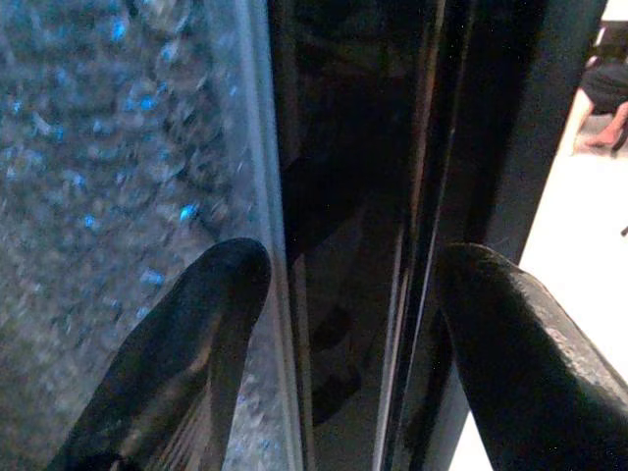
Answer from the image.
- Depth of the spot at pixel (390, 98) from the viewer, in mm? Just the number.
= 85
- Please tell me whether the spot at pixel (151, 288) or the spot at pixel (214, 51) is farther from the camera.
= spot at pixel (151, 288)
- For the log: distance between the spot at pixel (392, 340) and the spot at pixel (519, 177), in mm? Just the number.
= 64
